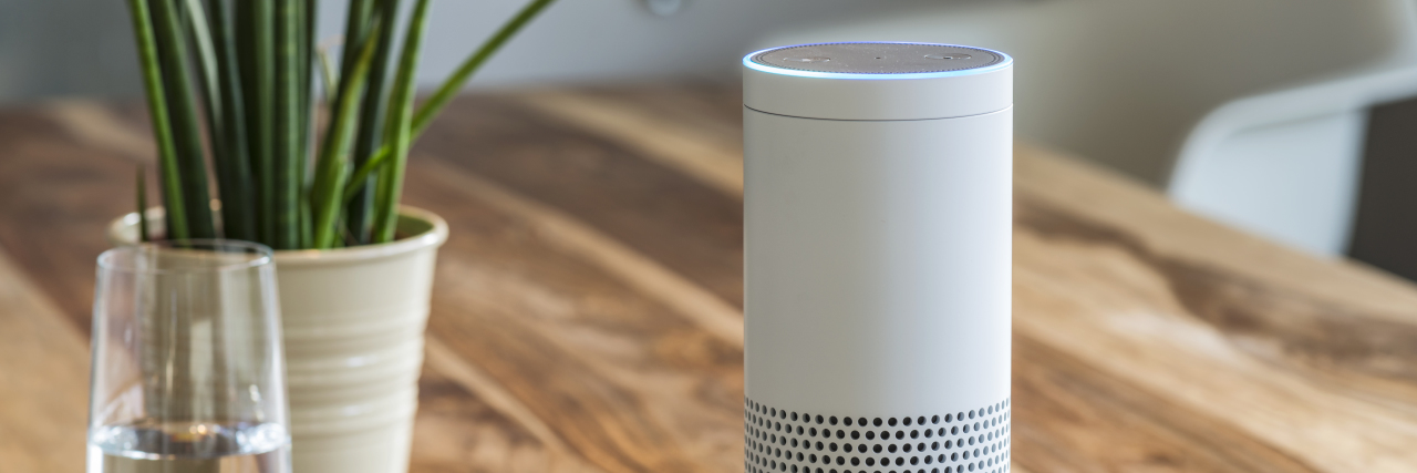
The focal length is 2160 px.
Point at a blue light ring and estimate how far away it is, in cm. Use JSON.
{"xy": [859, 75], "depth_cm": 65.1}
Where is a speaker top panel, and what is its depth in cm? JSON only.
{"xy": [876, 80], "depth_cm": 64.8}
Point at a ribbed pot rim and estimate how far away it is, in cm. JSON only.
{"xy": [318, 254], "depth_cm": 86.6}
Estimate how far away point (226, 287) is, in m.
0.780
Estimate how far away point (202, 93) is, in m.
0.904
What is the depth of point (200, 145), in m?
0.884
